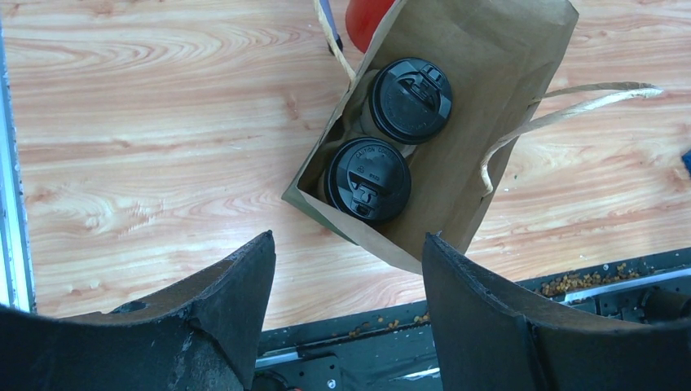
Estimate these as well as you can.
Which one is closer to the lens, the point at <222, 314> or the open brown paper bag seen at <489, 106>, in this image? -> the point at <222, 314>
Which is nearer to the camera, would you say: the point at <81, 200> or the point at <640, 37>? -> the point at <81, 200>
